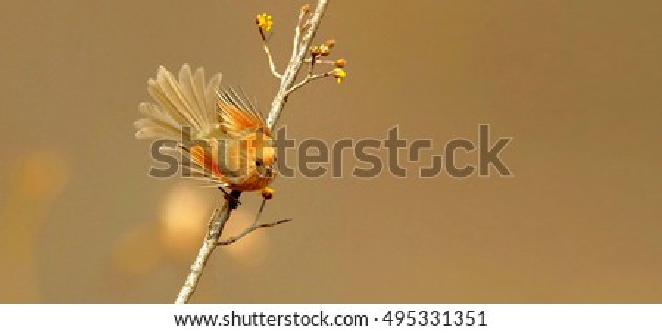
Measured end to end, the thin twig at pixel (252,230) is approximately 4.8 cm.
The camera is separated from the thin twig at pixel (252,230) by 79.7 cm.
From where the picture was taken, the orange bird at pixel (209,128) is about 79.7 cm away.
